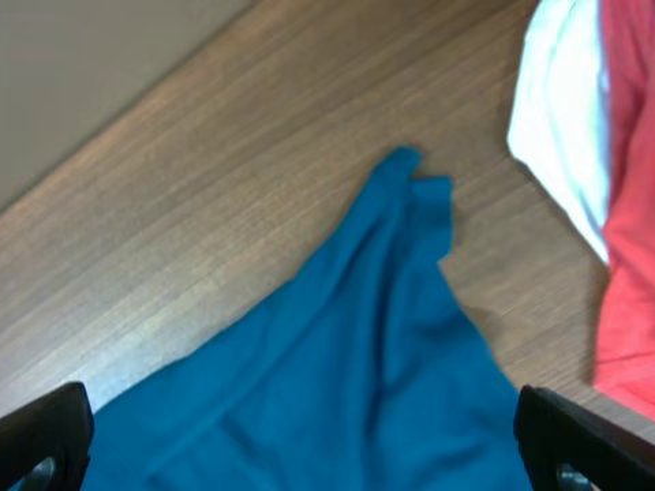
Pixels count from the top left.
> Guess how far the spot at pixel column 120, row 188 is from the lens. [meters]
0.375 meters.
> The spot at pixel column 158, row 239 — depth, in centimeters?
36.4 centimeters.
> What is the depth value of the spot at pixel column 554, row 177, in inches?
12.0 inches.
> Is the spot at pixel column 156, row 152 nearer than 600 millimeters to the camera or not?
Yes.
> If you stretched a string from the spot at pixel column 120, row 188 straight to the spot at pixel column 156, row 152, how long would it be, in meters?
0.045 meters.
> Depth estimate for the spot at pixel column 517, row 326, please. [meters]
0.306 meters.
